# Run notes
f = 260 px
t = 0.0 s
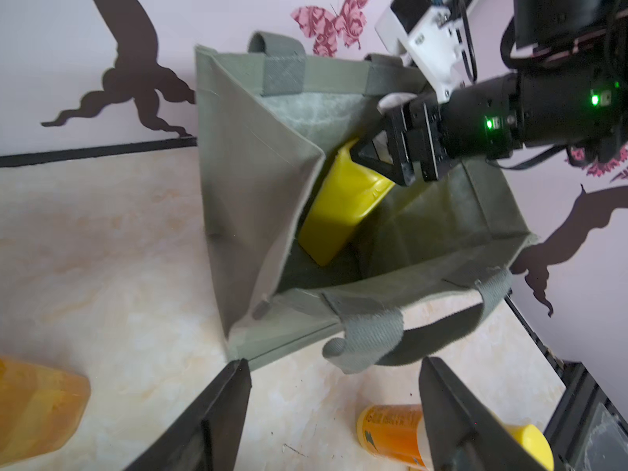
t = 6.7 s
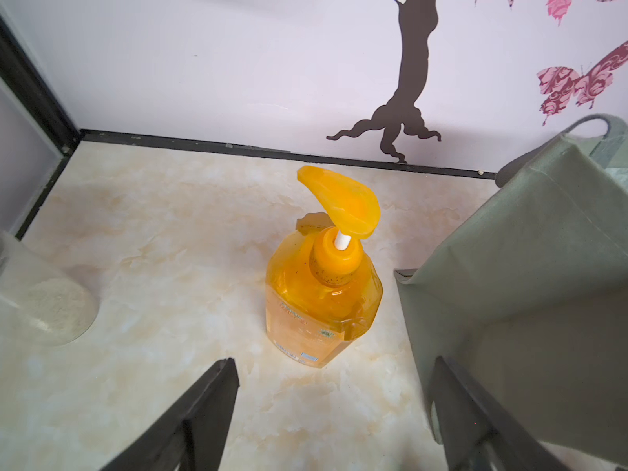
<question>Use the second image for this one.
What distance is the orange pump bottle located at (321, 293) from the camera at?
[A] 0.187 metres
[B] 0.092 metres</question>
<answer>A</answer>
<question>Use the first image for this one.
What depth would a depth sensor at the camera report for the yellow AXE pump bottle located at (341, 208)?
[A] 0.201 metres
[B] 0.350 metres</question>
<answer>B</answer>
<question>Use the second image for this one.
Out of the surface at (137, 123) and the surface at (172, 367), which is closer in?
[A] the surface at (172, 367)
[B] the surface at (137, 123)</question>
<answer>A</answer>
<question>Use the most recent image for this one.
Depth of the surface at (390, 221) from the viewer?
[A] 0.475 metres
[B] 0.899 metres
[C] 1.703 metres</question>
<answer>A</answer>
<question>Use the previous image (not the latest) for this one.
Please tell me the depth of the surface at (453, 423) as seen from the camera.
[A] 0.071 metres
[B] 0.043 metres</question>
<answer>A</answer>
